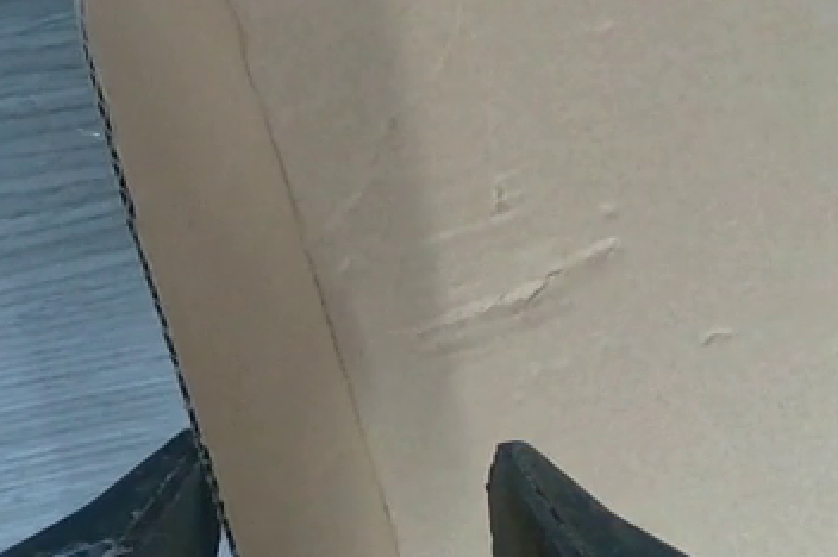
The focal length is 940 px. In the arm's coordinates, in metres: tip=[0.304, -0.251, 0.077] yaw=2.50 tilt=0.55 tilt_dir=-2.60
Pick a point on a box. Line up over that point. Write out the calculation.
Box: at (648, 120)
Spot straight below the gripper: (301, 342)
Offset right in the picture ~ 0.073 m
Offset up in the picture ~ 0.042 m
Picture right, in the arm's axes = (cos(yaw), sin(yaw)) = (cos(2.50), sin(2.50)) = (-0.801, 0.598)
Picture up, in the arm's axes = (-sin(yaw), cos(yaw)) = (-0.598, -0.801)
Move = offset right * picture right + offset up * picture up = 0.073 * (-0.801, 0.598) + 0.042 * (-0.598, -0.801) = (-0.084, 0.010) m
Target = tip + move = (0.304, -0.251) + (-0.084, 0.010) = (0.220, -0.241) m
Length of the move = sqrt((-0.084)**2 + 0.010**2) = 0.085 m
Lined up before the move (within 0.02 m)? 0.085 >= 0.02, so no
